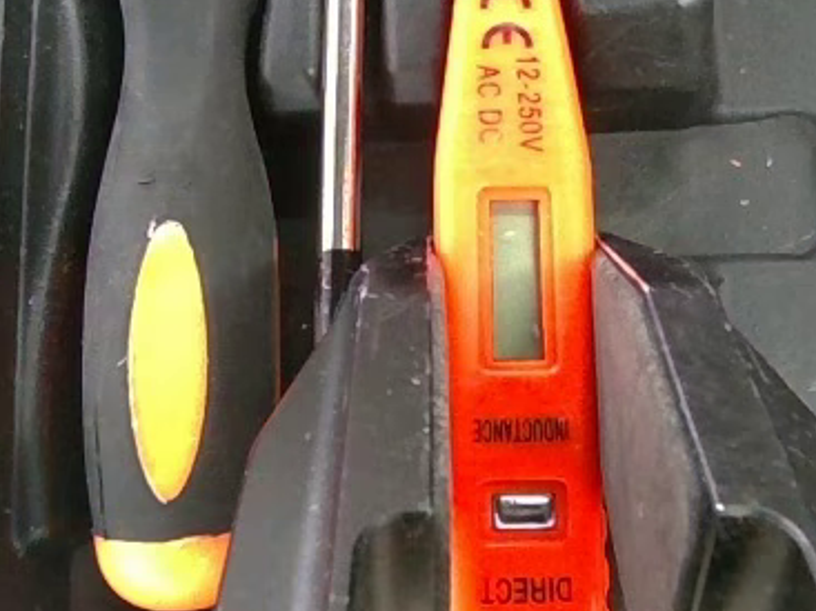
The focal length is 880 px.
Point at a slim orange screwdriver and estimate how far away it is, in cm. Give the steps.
Location: (514, 132)
Edges: (437, 264), (593, 257)
Size in the image = √((593 − 437)² + (264 − 257)²) = 156 px
Physical size ≈ 1.6 cm
Distance from the camera = focal length × physical size ÷ size in the image = 880 × 1.6 ÷ 156 = 9.0 cm
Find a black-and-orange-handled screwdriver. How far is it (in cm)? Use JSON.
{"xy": [172, 349], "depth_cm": 9.6}
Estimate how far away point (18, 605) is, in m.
0.10
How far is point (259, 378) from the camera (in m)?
0.10
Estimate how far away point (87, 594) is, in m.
0.10
